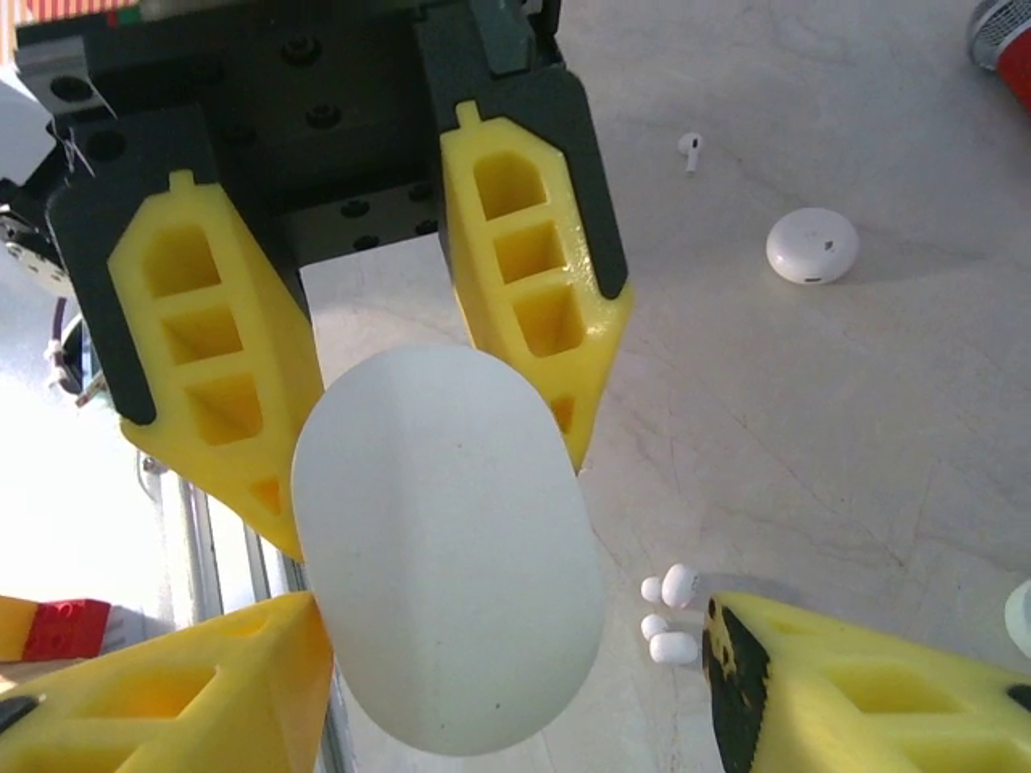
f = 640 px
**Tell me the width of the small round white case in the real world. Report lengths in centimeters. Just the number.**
5

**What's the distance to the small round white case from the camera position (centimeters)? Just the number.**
36

